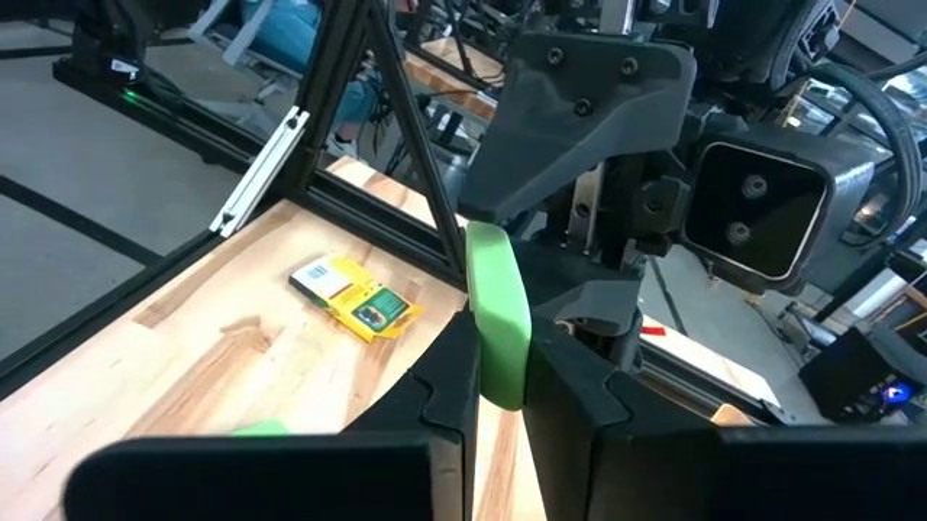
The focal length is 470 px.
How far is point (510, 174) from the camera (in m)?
0.122
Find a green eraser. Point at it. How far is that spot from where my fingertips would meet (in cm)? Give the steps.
Where the fingertips would meet: at (506, 335), depth ≈ 10.9 cm
Green eraser: at (500, 308), depth ≈ 9.6 cm
Ahead = object depth − fingertip depth = 9.6 − 10.9 = -1.3 cm
Right of the fingertips ≈ -0.3 cm
Down from the fingertips ≈ -0.8 cm
Total distance = √(ahead² + right² + down²) = √((-1.3)² + (-0.3)² + (-0.8)²) = 1.6 cm
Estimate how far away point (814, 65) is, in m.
0.194
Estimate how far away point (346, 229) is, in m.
0.543
